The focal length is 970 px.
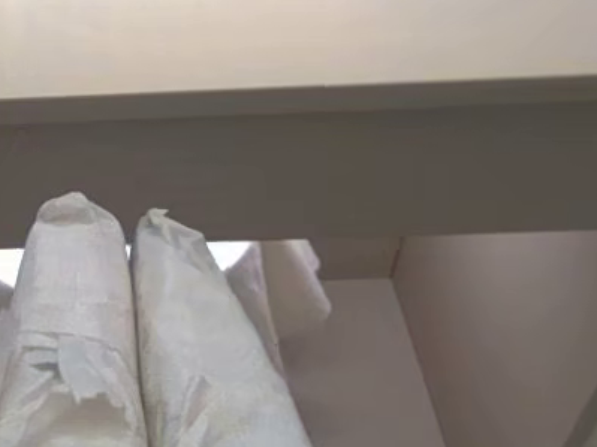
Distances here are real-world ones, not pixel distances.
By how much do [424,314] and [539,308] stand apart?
23.9 centimetres

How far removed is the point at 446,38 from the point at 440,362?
49.2 centimetres

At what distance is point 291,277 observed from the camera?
806 mm

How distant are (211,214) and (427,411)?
50.8cm

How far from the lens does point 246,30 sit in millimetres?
492

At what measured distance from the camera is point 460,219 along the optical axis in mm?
547

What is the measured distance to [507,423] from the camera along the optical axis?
805 millimetres

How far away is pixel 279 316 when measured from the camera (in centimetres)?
81.1

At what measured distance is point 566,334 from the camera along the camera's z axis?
0.714m

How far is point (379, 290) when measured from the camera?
3.510 feet

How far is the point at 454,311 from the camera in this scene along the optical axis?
35.79 inches

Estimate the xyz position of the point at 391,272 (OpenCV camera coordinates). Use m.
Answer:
(0.090, 0.053, 1.080)

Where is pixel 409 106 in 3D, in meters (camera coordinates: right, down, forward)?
(0.047, -0.053, 0.481)

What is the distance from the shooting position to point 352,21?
0.506m

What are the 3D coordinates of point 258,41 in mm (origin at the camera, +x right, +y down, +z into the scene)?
(-21, -87, 485)

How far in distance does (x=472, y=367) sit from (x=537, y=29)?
1.364 feet
